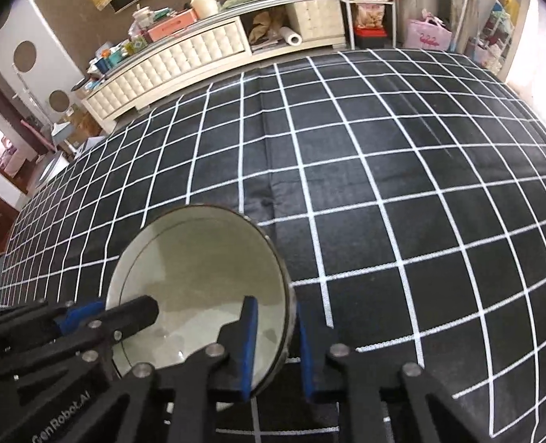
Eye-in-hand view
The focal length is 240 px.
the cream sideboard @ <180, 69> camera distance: 45 inches
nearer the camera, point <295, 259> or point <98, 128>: point <295, 259>
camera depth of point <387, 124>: 8 inches
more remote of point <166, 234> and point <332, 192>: point <332, 192>
